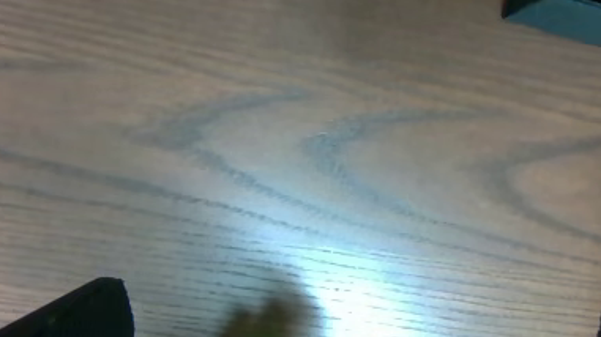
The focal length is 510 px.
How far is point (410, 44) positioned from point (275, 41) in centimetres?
8.5

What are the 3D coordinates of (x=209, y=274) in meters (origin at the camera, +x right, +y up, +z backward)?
(-0.057, -0.068, -0.345)

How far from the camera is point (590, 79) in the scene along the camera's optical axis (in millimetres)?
304

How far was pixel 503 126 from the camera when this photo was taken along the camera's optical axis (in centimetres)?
31.4

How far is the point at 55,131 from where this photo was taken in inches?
13.45

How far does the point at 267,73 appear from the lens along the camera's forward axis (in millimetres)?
324

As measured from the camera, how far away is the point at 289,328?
345 mm

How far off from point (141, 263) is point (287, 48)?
167 mm

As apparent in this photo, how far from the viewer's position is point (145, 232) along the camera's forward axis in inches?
13.59

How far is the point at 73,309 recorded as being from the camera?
0.087 m

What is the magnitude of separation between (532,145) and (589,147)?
0.037 meters

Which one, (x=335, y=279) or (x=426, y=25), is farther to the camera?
(x=335, y=279)

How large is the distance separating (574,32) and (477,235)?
14.0 cm

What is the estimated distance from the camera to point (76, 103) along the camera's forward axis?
1.109ft

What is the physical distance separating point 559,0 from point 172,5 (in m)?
0.226

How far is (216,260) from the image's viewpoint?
1.127ft

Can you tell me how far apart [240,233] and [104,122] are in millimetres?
111

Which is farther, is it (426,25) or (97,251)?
(97,251)

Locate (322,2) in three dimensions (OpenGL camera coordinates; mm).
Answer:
(14, 104, -315)

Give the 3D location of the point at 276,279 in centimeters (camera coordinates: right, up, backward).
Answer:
(-1.4, -7.1, -34.1)
